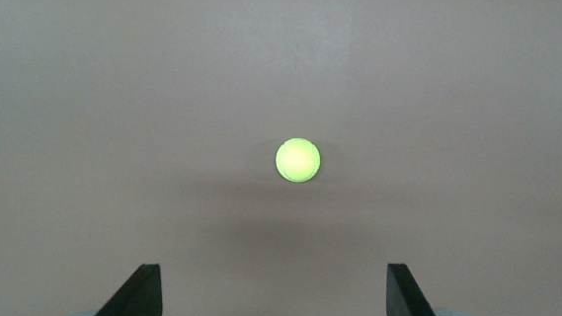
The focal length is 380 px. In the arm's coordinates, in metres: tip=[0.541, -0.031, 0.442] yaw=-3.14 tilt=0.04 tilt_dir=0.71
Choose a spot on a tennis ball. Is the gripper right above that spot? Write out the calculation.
Tennis ball: at (297, 155)
Going straight down, the gripper lands at: (301, 133)
Gap right in the picture ≈ -0.005 m
Gap up in the picture ≈ -0.025 m
Picture right, in the arm's axes = (cos(yaw), sin(yaw)) = (cos(-3.14), sin(-3.14)) = (-1.000, -0.002)
Picture up, in the arm's axes = (-sin(yaw), cos(yaw)) = (0.002, -1.000)
Move = gap right × picture right + gap up × picture up = -0.005 × (-1.000, -0.002) + (-0.025) × (0.002, -1.000) = (0.005, 0.025) m
Target = tip + move = (0.541, -0.031) + (0.005, 0.025) = (0.546, -0.006) m
Length of the move = √(0.005² + 0.025²) = 0.025 m
Lined up (within 0.02 m)? 0.025 ≥ 0.02, so no
